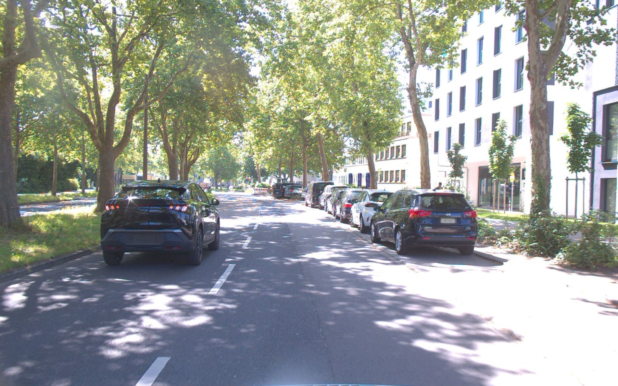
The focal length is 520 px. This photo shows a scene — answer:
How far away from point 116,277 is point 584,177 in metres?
20.4

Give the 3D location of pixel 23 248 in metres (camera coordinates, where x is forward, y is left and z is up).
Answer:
(10.60, 5.75, -1.06)

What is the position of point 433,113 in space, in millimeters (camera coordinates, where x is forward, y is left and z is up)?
(52315, -12417, 7597)

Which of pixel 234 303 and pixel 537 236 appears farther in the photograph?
pixel 537 236

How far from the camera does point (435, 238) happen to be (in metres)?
11.4

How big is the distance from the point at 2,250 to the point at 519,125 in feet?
106

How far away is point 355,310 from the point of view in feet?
21.1

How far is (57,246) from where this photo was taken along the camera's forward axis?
11579 mm

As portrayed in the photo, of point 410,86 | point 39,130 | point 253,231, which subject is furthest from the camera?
point 39,130

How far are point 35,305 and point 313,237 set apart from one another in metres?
10.0

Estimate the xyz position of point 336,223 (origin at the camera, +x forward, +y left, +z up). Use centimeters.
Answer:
(2253, -119, -125)

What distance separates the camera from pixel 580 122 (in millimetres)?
22518

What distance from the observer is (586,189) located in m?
27.4

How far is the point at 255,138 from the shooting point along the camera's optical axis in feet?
192

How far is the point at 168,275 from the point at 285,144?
5433cm

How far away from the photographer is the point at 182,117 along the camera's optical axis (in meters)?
44.3

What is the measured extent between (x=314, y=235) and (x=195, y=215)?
7.04 m

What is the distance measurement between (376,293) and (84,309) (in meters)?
3.82

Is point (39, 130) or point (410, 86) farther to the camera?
point (39, 130)

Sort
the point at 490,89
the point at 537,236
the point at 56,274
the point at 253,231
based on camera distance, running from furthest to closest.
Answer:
the point at 490,89 → the point at 253,231 → the point at 537,236 → the point at 56,274

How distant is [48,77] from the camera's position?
2820 cm

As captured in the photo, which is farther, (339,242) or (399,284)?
(339,242)

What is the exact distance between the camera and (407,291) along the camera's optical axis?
7.59 m
